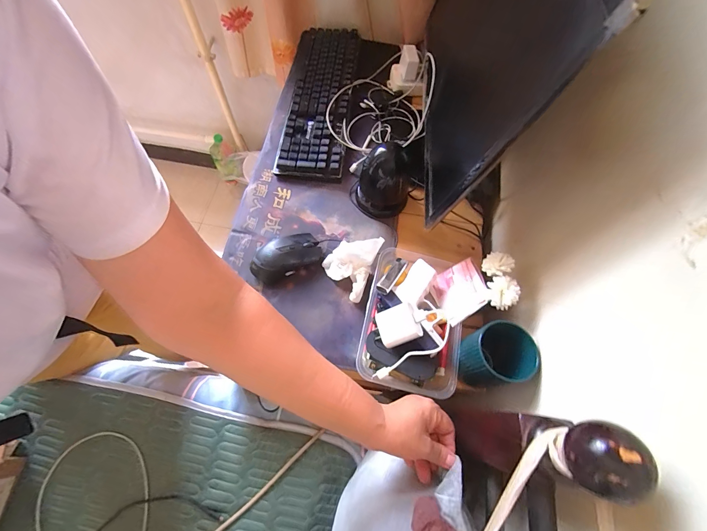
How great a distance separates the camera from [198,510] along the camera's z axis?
0.536 metres

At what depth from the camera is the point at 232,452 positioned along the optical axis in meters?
0.567

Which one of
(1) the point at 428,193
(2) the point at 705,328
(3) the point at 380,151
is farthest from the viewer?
(3) the point at 380,151

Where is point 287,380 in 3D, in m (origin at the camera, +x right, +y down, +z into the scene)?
(-0.064, 0.113, 0.308)

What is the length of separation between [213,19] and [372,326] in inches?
34.75

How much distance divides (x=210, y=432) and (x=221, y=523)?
5.59 inches

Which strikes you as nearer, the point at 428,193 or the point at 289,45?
the point at 428,193

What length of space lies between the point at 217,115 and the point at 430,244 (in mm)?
929

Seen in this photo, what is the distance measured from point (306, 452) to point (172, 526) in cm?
24.3

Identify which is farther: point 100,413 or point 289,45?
point 289,45

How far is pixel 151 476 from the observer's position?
55.1 centimetres

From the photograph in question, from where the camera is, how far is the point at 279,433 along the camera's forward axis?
58.0 centimetres

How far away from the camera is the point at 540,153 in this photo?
0.574 metres

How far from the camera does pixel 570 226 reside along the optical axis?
577 mm

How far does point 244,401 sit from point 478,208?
1.905 ft

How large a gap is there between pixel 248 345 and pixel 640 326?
1.379 feet

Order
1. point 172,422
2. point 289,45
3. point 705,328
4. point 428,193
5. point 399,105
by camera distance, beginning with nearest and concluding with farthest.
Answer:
point 705,328 → point 428,193 → point 172,422 → point 399,105 → point 289,45

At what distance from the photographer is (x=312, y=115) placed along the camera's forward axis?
63.1 centimetres

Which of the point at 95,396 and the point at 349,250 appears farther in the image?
the point at 95,396

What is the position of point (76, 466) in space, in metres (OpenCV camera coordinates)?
(-0.493, 0.358, 0.557)

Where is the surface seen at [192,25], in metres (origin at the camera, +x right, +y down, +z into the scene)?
(-0.419, -0.626, 0.816)

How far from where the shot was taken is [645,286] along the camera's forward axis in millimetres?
332

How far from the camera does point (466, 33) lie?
0.769m
